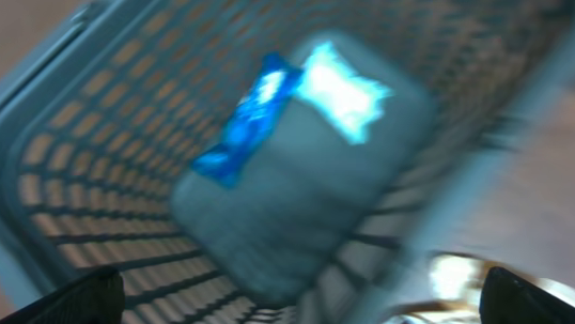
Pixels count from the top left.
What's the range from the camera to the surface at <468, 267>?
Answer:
about 16.2 in
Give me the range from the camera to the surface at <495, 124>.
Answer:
about 8.7 in
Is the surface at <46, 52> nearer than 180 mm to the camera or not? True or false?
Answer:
false
